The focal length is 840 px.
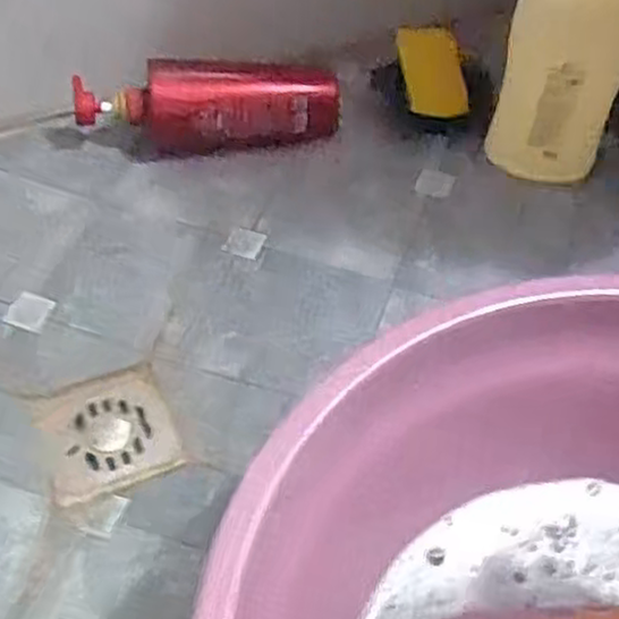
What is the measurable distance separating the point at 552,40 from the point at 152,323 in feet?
1.402

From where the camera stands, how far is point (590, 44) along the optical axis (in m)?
0.728

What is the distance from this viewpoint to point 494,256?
78.2 centimetres

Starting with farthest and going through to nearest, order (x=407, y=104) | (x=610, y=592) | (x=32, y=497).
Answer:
(x=407, y=104), (x=32, y=497), (x=610, y=592)

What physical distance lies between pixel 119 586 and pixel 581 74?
57.5cm

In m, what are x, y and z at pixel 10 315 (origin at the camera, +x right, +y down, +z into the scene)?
(-0.258, 0.005, 0.722)

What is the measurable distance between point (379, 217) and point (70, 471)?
1.221 ft

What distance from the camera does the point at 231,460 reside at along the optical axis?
64.1 centimetres

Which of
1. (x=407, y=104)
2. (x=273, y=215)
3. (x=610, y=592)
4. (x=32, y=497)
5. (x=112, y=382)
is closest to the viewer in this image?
(x=610, y=592)

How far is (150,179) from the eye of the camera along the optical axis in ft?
2.692

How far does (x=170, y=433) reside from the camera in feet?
2.167

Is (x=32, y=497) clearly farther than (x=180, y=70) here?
No

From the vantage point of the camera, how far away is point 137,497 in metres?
0.624

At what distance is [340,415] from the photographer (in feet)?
1.673

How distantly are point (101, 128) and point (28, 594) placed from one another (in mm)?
478

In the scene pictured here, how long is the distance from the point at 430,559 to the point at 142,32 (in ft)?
2.096

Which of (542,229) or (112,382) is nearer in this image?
(112,382)

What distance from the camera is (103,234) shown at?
78.0 cm

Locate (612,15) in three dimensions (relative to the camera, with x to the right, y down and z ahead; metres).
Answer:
(0.258, -0.250, 0.708)

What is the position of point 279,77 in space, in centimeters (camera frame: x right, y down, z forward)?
(-3.0, -23.4, 84.0)

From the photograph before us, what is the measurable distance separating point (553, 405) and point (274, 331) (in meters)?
0.246

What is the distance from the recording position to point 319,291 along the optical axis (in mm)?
745
